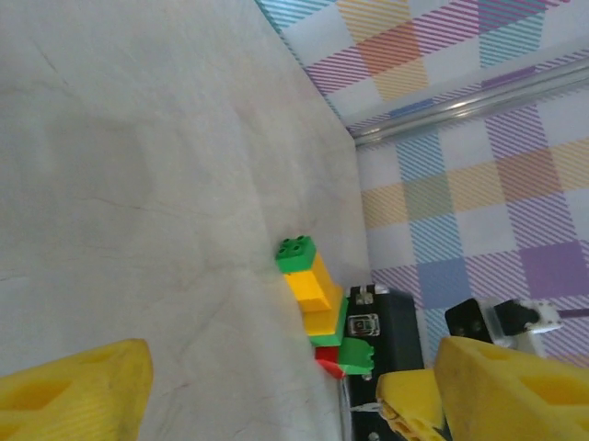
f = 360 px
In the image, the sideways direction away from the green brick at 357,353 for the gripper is left.
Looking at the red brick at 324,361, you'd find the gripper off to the left in this shot.
